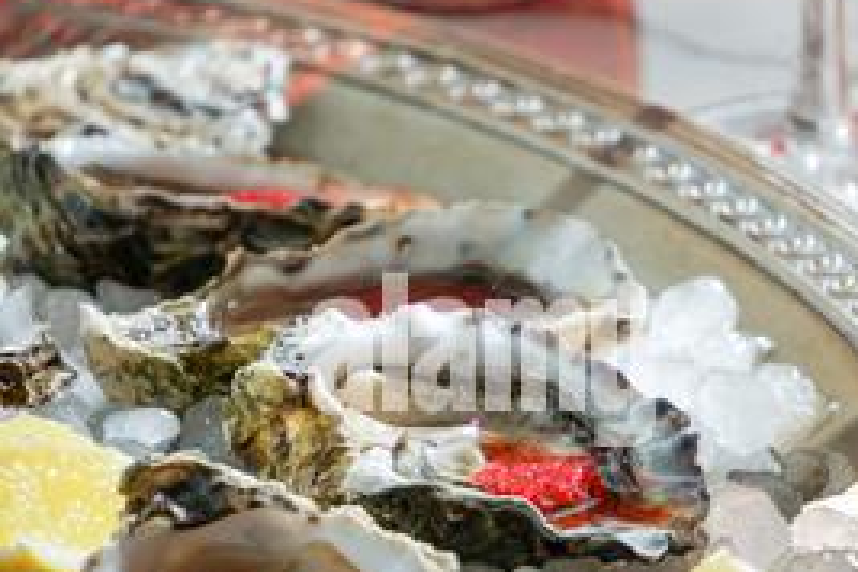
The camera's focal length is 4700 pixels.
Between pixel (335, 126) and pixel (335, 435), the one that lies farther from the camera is pixel (335, 126).
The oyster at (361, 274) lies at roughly 0.869 m from the camera.
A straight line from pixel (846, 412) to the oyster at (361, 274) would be 0.099 m long.
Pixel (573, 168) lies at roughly 0.924 m from the camera.
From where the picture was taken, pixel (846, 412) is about 0.827 m away.
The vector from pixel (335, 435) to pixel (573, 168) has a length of 0.142 m.
